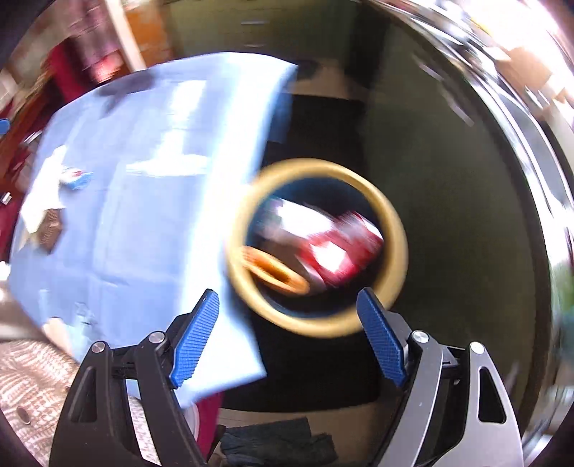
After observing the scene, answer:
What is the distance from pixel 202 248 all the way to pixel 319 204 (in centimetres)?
19.4

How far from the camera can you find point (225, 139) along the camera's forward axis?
0.907 feet

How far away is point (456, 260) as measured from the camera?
37.8 centimetres

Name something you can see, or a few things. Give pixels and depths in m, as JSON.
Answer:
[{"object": "bin", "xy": [395, 230], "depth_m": 0.277}]

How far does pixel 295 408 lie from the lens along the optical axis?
0.64 meters

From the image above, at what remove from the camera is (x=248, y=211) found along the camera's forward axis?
0.28m

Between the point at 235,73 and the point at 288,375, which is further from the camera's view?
the point at 288,375

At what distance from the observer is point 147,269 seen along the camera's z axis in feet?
0.70

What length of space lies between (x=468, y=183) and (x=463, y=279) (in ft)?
0.67

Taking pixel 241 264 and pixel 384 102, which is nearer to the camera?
pixel 241 264

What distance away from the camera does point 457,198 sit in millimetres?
370

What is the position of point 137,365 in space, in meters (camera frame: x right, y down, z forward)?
(-0.062, 0.054, 0.066)

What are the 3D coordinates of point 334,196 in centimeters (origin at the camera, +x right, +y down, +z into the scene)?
(7.7, -6.2, 32.8)

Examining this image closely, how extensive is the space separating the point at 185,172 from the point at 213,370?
0.793 ft

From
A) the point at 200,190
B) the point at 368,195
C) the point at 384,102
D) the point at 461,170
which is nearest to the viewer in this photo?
the point at 200,190

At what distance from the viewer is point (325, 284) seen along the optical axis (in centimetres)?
28.3

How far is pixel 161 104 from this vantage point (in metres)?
0.29

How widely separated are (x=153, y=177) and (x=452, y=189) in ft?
1.87
